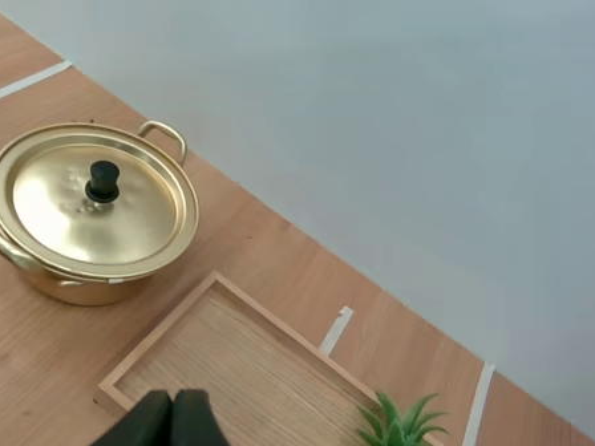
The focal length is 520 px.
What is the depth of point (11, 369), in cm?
38.9
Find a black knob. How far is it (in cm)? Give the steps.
Pixel: (101, 182)
Edges: (102, 161), (102, 203)
Size in pixels = 203 - 161 = 42 px
True size: about 3.4 cm
Depth = focal length * true size / size in pixels = 520 * 3.4 / 42 = 42.1 cm
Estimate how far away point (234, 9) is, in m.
0.487
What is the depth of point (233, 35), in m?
0.503
